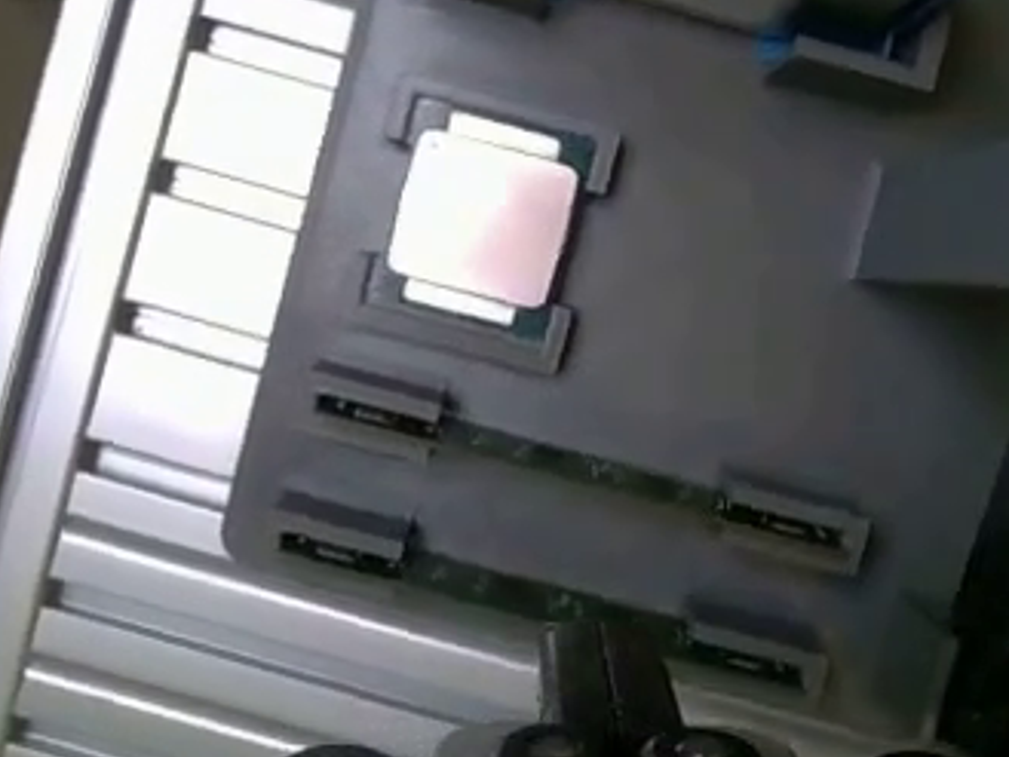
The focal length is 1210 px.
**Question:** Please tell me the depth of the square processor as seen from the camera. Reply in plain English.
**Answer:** The distance from the camera to the square processor is 0.303 meters.

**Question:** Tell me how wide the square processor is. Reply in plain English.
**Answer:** The physical width of the square processor comes out to 0.041 meters.

